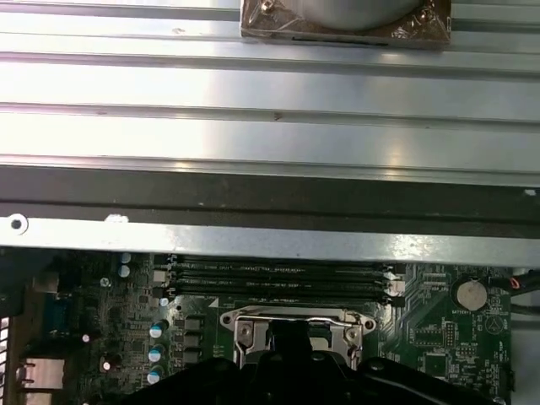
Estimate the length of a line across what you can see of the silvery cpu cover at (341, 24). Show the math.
Physical span ≈ 15.7 cm
Opposite edges: (241, 24), (450, 24)
Apparent span = 450 - 241 = 209 px
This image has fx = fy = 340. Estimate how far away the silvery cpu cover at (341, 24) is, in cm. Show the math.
Distance from the camera = focal length × physical span / apparent span = 340 × 15.7 / 209 = 25.5 cm
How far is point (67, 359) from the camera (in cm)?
19.2
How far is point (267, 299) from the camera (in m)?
0.221
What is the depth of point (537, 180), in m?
0.253
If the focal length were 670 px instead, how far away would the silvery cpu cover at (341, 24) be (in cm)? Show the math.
Distance from the camera = focal length × physical span / apparent span = 670 × 15.7 / 209 = 50.3 cm
